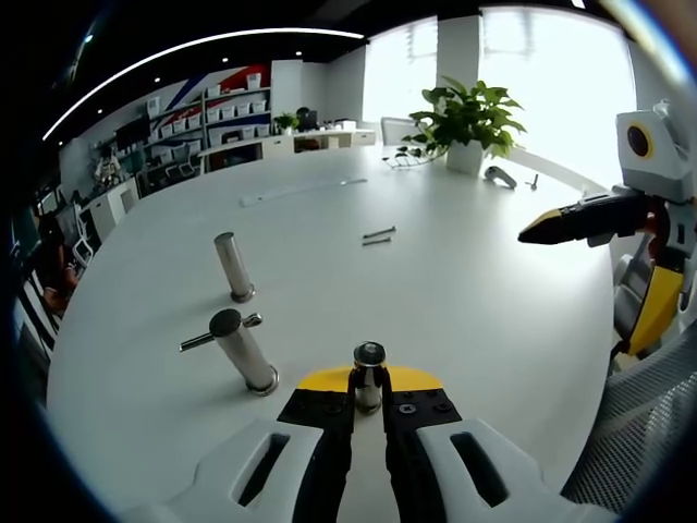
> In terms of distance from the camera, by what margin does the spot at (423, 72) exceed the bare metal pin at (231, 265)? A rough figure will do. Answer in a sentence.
From the camera, the spot at (423, 72) is more distant than the bare metal pin at (231, 265) by 212 centimetres.
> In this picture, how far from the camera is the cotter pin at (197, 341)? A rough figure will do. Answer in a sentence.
The cotter pin at (197, 341) is at a depth of 9 centimetres.
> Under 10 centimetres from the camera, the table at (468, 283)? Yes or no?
no
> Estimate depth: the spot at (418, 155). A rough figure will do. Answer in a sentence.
In camera coordinates, the spot at (418, 155) has a depth of 61 centimetres.
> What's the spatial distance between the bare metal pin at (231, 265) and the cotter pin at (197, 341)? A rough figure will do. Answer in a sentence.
Measured in 3D, the distance from the bare metal pin at (231, 265) to the cotter pin at (197, 341) is 10 centimetres.
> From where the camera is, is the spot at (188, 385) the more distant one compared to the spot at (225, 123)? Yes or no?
no
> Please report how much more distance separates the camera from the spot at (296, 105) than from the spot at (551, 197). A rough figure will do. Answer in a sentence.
The distance from the camera to the spot at (296, 105) minus the distance to the spot at (551, 197) comes out to 345 centimetres.
